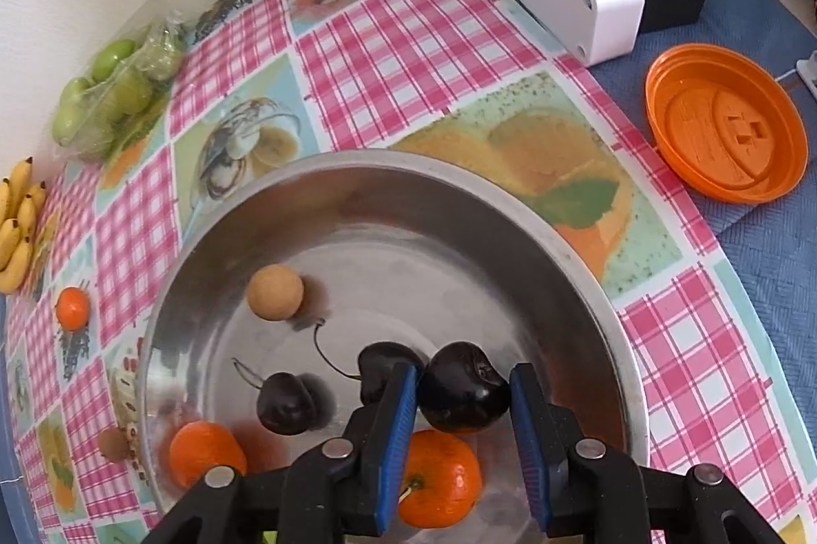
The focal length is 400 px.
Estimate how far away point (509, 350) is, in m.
0.15
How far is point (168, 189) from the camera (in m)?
0.22
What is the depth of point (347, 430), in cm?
8.9
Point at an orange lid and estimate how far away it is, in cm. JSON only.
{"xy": [728, 128], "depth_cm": 14.8}
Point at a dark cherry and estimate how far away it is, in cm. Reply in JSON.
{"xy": [463, 393], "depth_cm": 10.9}
